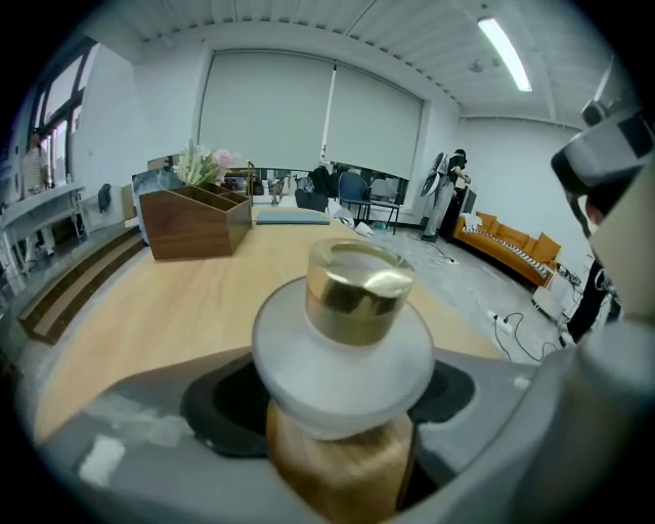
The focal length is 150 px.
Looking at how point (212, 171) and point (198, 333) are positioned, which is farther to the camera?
point (212, 171)

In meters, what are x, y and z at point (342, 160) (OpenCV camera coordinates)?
(0.166, -1.501, 1.961)

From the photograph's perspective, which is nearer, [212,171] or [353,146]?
[212,171]

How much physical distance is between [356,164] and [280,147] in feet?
3.590

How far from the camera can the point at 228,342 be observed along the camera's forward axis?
0.107 metres

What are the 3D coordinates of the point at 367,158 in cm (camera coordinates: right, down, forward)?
(56.3, -162.2, 203.8)

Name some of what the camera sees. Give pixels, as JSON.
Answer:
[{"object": "small container", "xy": [342, 347]}]

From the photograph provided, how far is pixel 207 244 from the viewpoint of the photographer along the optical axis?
0.198 meters

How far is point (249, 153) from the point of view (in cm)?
157.1

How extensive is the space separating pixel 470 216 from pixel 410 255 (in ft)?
5.367

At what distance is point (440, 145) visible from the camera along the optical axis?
2010mm

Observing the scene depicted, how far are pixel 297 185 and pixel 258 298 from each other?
2046 mm

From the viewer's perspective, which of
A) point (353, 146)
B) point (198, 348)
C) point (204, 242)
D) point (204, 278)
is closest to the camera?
point (198, 348)

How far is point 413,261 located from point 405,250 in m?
0.275

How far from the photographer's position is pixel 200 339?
102 mm

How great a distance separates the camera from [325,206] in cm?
186.3

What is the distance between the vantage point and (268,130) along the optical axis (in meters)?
1.506

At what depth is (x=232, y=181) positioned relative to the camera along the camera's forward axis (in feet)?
5.539
